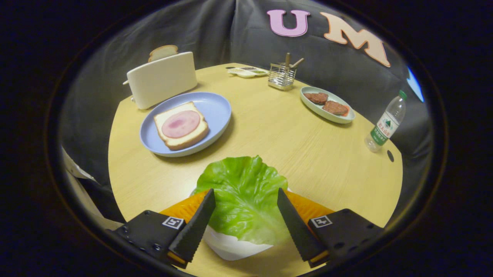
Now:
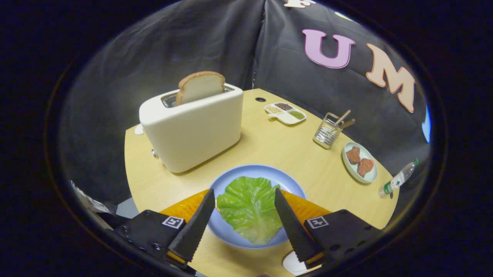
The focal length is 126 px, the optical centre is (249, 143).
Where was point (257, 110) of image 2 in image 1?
[223, 73]
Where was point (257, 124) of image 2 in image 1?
[219, 80]
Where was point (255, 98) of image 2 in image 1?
[226, 67]
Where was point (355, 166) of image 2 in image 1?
[321, 106]
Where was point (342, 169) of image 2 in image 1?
[300, 106]
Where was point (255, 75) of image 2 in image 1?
[231, 53]
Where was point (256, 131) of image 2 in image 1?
[214, 84]
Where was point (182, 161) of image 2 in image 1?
[148, 99]
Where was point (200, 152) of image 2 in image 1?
[161, 93]
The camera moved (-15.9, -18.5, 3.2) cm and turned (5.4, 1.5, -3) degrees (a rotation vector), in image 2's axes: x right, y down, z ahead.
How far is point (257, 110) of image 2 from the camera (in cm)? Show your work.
In image 1: (223, 73)
Lens distortion: too large to triangulate
Estimated depth ≈ 51.8 cm
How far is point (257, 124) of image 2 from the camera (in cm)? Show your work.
In image 1: (219, 80)
Lens distortion: too large to triangulate
Estimated depth ≈ 44.6 cm
